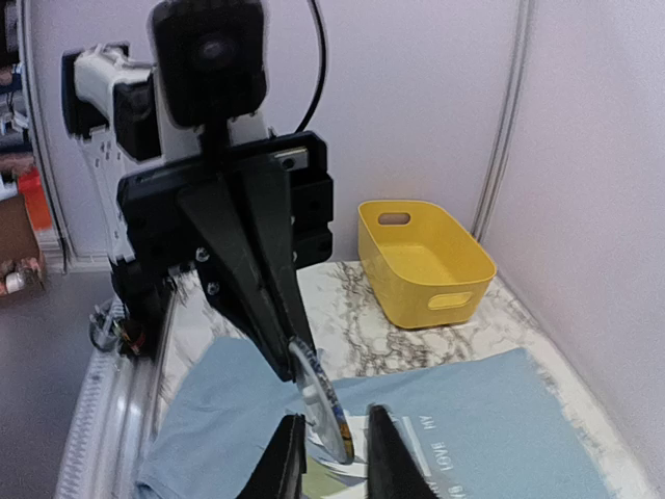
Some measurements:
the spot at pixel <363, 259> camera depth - 75.0 centimetres
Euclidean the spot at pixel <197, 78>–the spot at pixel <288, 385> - 46.3 centimetres
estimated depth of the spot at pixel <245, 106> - 12.3 centimetres
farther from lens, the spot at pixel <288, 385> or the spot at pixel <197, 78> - the spot at pixel <288, 385>
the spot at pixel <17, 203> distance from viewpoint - 59.0 centimetres
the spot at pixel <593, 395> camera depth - 47.9 centimetres
